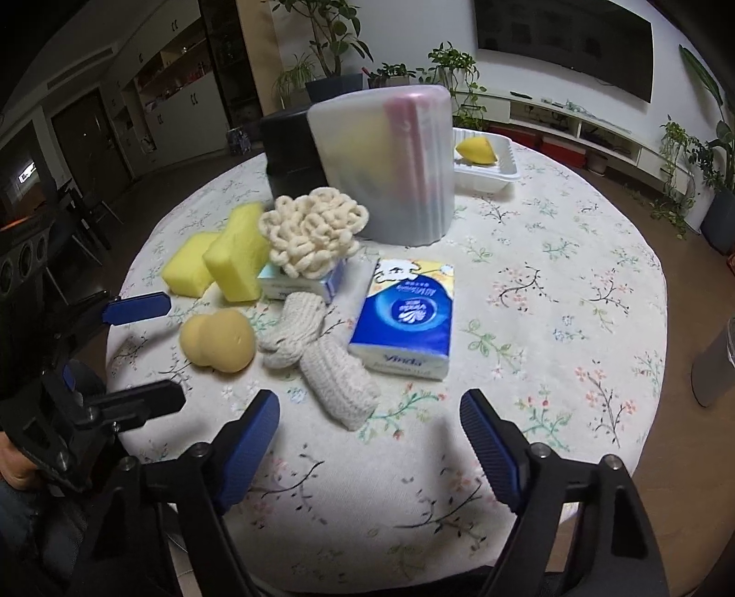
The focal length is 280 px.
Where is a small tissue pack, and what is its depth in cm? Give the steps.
Location: (404, 324)
Opposite edges: (361, 310), (451, 322)
Apparent size = √((451 - 361)² + (322 - 310)²) = 91 px
True size ≈ 5.0 cm
Distance from the camera = focal length × true size / apparent size = 280 × 5.0 / 91 = 15.4 cm
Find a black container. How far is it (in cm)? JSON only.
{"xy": [320, 90], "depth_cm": 146.3}
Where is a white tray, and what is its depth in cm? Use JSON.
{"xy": [471, 177], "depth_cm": 25.5}
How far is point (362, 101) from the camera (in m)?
0.15
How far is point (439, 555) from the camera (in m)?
0.09
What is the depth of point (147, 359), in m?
0.18
